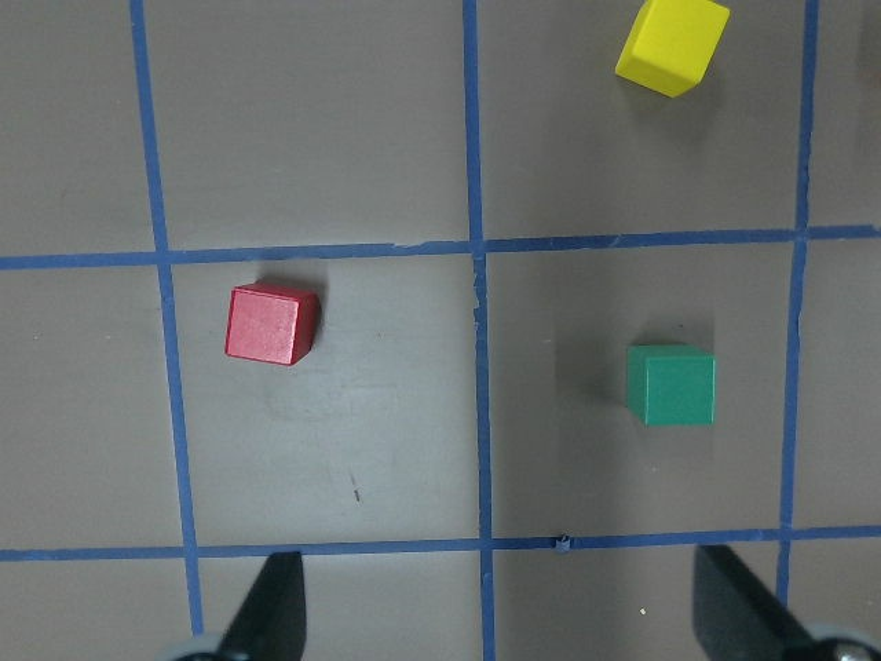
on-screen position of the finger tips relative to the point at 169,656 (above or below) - above
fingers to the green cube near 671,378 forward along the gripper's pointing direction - 28.4cm
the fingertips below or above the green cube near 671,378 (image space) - below
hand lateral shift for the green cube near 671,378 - 14.2cm to the right
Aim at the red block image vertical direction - up
